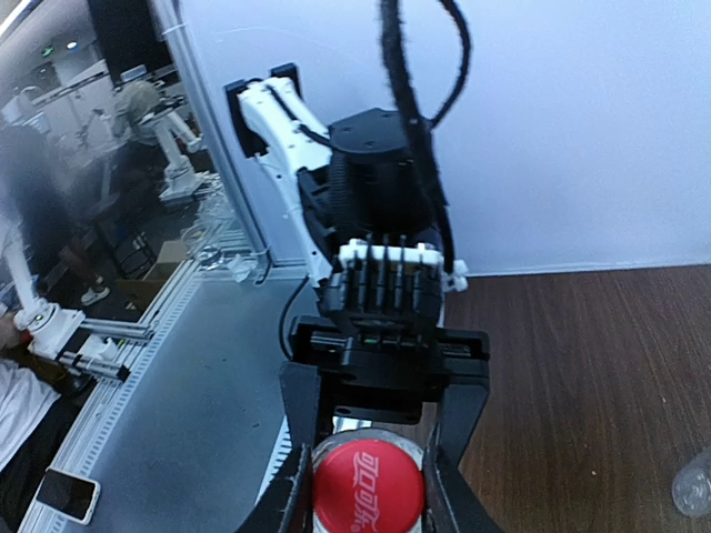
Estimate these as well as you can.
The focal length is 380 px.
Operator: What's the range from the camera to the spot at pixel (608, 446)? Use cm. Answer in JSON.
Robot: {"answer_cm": 35.8}
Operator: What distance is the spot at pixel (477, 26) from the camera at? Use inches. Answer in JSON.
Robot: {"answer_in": 17.2}
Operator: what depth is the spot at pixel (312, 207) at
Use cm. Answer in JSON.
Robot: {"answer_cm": 28.1}
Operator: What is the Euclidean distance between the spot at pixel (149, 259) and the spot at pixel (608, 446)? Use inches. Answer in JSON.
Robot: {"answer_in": 108.7}
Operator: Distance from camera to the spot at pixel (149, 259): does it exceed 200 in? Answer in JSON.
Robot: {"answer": false}
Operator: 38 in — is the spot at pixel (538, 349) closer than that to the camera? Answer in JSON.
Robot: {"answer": true}
